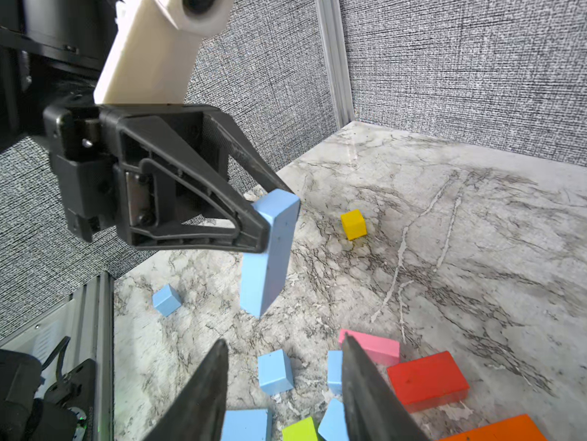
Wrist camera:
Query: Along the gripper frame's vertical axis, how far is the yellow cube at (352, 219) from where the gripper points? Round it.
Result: Down: 11 centimetres
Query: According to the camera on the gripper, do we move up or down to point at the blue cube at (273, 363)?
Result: Down
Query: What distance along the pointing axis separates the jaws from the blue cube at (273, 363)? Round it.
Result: 12 centimetres
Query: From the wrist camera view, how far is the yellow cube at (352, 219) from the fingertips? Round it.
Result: 33 centimetres
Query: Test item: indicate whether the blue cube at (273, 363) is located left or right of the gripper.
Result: Left
